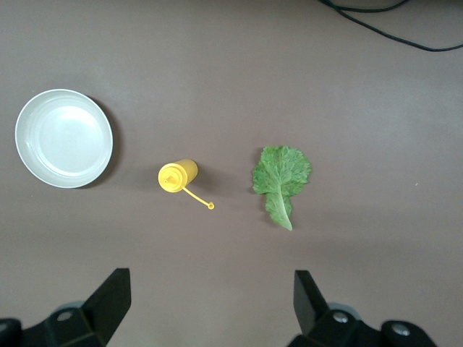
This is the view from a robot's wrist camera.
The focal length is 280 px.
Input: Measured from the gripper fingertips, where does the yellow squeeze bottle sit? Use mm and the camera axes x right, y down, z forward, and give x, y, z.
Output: (-77, -58, 278)
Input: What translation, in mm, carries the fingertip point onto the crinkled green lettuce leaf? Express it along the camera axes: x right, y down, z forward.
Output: (108, -62, 407)
